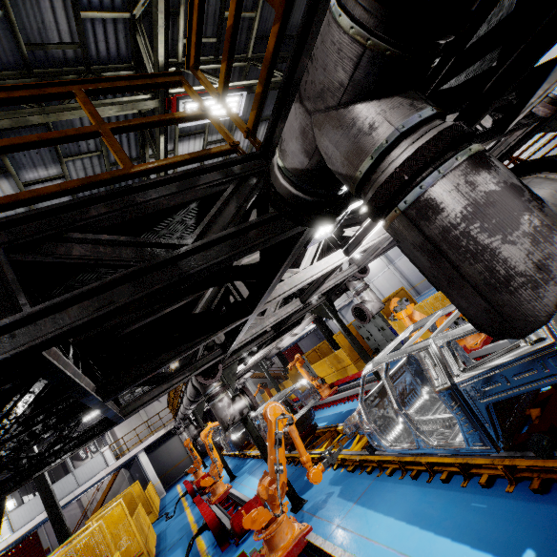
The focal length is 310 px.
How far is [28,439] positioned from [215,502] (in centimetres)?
925

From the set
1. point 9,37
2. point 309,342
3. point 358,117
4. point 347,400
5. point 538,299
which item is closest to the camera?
point 538,299

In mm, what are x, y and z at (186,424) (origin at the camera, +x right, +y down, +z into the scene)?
(-4226, 6680, 13948)

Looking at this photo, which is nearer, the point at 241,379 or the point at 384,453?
the point at 384,453

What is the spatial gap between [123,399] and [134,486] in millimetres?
15540

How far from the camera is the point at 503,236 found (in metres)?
1.09

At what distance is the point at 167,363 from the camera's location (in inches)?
136

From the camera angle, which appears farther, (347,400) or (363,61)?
(347,400)

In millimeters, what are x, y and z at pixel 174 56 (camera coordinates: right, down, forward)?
(-2277, -4817, 6473)

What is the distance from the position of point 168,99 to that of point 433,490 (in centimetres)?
799

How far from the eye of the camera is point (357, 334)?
1677 centimetres

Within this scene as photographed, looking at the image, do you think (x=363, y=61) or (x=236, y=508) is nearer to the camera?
(x=363, y=61)

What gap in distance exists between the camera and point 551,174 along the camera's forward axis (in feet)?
4.64

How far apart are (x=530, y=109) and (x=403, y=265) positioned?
1096 inches

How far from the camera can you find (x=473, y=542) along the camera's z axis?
337cm

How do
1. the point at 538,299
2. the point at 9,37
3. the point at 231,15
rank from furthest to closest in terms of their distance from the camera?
the point at 9,37 → the point at 231,15 → the point at 538,299

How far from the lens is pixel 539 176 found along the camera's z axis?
1390 millimetres

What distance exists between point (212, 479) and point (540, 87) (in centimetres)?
1256

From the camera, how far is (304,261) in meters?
4.83

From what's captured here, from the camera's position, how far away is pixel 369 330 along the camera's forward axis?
15784mm

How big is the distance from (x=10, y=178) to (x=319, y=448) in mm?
10482

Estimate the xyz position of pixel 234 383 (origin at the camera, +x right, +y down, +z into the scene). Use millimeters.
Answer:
(-1114, 2614, 7600)

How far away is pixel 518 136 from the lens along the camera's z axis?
6031 mm
